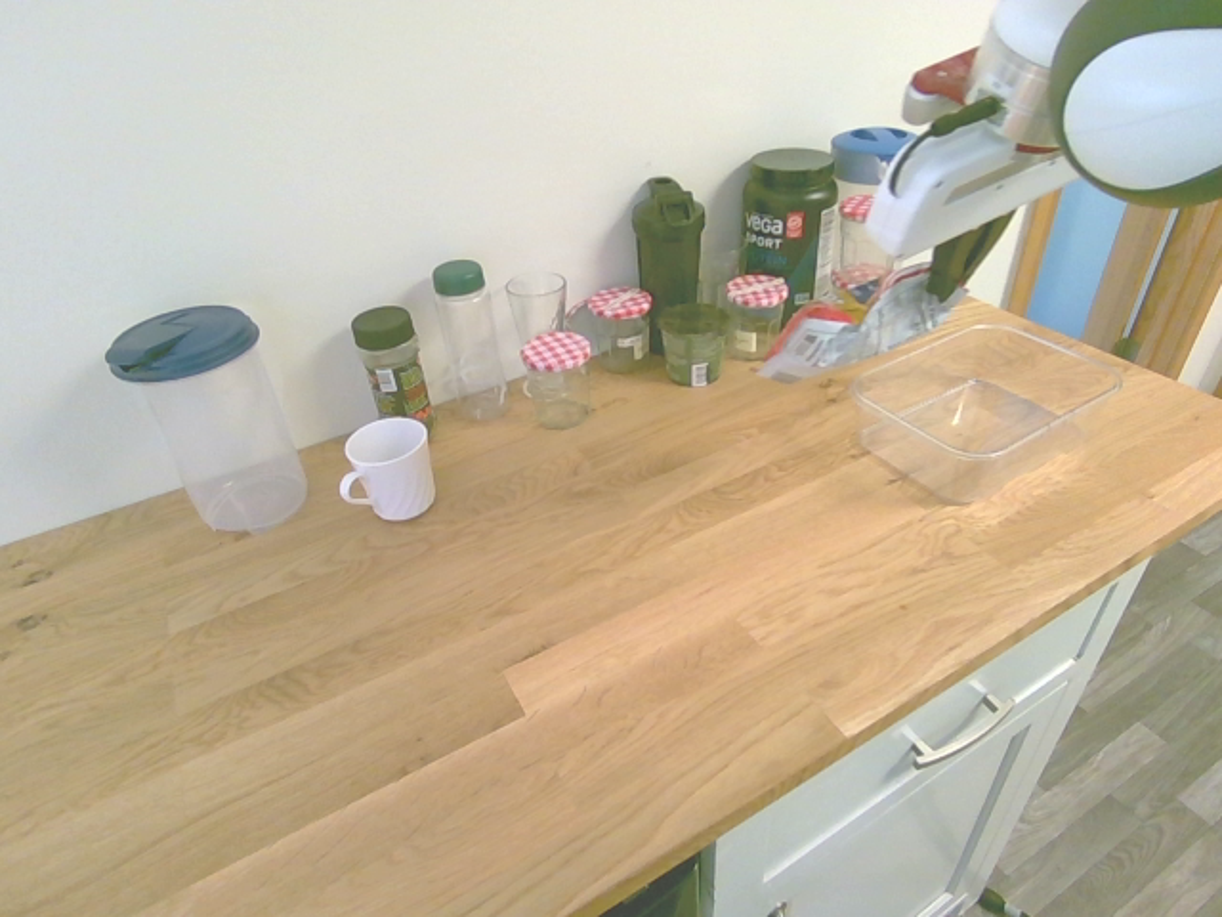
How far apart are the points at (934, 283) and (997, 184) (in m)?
0.132
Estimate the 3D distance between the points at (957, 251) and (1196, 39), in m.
0.280
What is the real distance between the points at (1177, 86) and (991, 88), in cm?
17.0
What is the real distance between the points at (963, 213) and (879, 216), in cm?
5.4
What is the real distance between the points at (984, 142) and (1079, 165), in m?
0.127
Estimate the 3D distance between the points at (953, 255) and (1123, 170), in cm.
24.7
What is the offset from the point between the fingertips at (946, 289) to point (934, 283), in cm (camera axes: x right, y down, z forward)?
-1.1, -0.4, -0.4
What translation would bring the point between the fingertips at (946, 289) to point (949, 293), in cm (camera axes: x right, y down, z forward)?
-0.4, 0.7, -1.6
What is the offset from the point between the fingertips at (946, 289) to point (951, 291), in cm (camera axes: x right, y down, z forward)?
-0.3, 0.5, -1.7
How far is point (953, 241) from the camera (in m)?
0.562
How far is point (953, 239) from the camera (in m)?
0.560
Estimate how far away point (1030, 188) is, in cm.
51.2
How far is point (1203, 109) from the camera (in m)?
0.294
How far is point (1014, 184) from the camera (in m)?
0.499
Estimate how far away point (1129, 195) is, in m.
0.340
